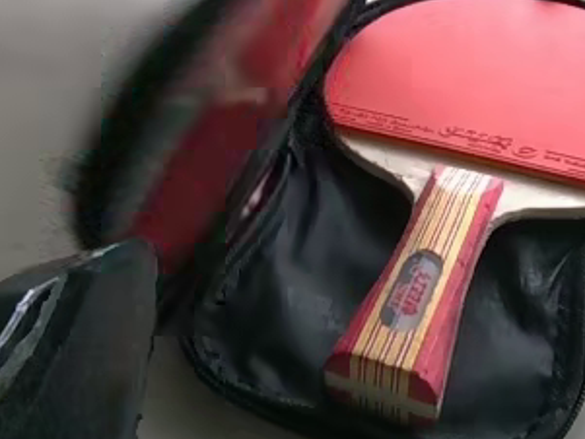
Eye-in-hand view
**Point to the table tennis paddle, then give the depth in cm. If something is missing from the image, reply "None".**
(x=496, y=115), 27.1 centimetres

